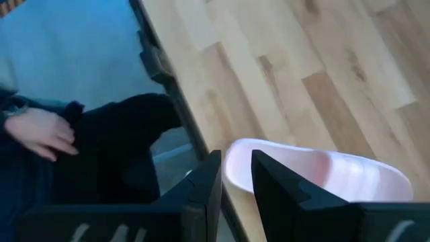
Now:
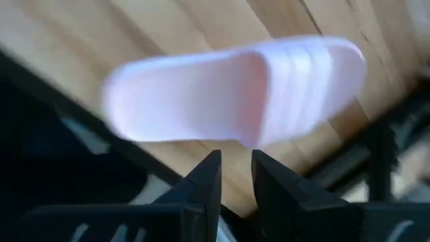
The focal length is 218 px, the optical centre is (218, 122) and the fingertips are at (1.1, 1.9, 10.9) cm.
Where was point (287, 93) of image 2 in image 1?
[341, 183]
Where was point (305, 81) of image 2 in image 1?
[355, 178]
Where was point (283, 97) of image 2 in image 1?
[338, 185]
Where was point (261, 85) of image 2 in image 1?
[324, 173]
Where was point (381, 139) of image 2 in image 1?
out of view
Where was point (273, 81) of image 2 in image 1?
[332, 172]
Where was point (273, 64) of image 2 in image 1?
[334, 162]
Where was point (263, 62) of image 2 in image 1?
[327, 159]
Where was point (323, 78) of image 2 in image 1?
[370, 184]
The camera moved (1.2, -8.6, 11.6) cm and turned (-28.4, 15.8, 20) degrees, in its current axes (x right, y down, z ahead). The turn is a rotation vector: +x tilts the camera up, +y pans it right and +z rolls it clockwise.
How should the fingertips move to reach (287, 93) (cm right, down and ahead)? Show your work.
Same point in image 1: (341, 183)
Lens distortion: small
With the camera's turn undone = (341, 183) rotated by (28.4, -15.8, -20) degrees = (267, 41)
Parallax in y = 41 − 93 = -52 px
Pixels from centre = 41 − 122 = -81 px
Depth = (focal length × move down − pixels from centre × move ahead) / parallax = (218 × (-8.6) − (-81) × 11.6) / (-52) = (-1874.8 − (-939.6)) / (-52) = -935.2 / (-52) = 18.0 cm
Right of the camera = (x − centre x) × depth / focal length = (287 − 218) × 18.0 / 218 = 5.7 cm
Down from the camera = (y − centre y) × depth / focal length = (93 − 122) × 18.0 / 218 = -2.4 cm
Offset = (right, down, depth) − fingertips = (5.7, -2.4, 18.0) − (1.1, 1.9, 10.9) = (4.6, -4.3, 7.1) cm
If I closed now, would that point be between the fingertips? no
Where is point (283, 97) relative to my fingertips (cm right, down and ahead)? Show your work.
Same point in image 1: (338, 185)
Lens distortion: small
With the camera's turn undone = (338, 185) rotated by (28.4, -15.8, -20) degrees = (265, 44)
Parallax in y = 44 − 97 = -53 px
Pixels from centre = 44 − 122 = -78 px
Depth = (focal length × move down − pixels from centre × move ahead) / parallax = (218 × (-8.6) − (-78) × 11.6) / (-53) = (-1874.8 − (-904.8)) / (-53) = -970 / (-53) = 18.3 cm
Right of the camera = (x − centre x) × depth / focal length = (283 − 218) × 18.3 / 218 = 5.5 cm
Down from the camera = (y − centre y) × depth / focal length = (97 − 122) × 18.3 / 218 = -2.1 cm
Offset = (right, down, depth) − fingertips = (5.5, -2.1, 18.3) − (1.1, 1.9, 10.9) = (4.4, -4.0, 7.4) cm
If I closed now, would that point be between the fingertips? no
